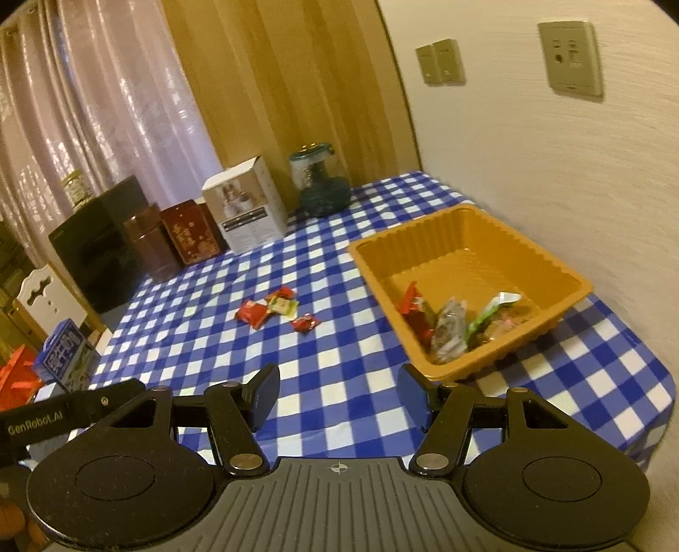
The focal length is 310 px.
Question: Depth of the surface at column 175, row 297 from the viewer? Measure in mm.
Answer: The surface at column 175, row 297 has a depth from the camera of 657 millimetres.

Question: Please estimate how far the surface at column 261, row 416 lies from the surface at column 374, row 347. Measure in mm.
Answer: The real-world distance between the surface at column 261, row 416 and the surface at column 374, row 347 is approximately 293 millimetres.

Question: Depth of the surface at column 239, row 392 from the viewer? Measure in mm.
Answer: The picture puts the surface at column 239, row 392 at a depth of 95 millimetres.

